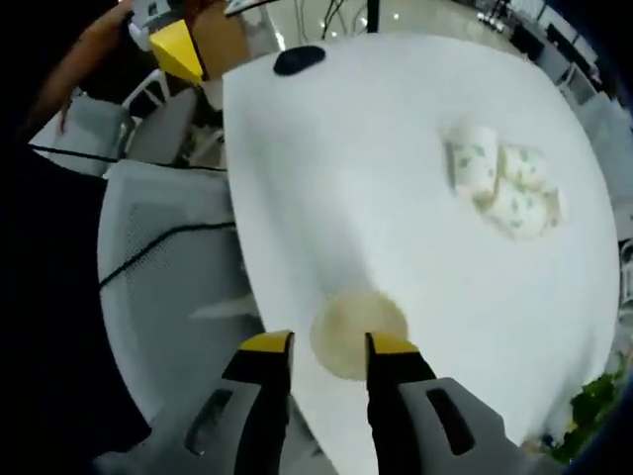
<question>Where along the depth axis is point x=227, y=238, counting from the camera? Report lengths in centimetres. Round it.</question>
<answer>26 cm</answer>
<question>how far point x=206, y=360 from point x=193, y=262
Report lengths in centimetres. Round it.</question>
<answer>12 cm</answer>
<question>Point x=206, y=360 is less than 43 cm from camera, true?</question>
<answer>Yes</answer>
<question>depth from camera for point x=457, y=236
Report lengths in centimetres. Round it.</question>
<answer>23 cm</answer>
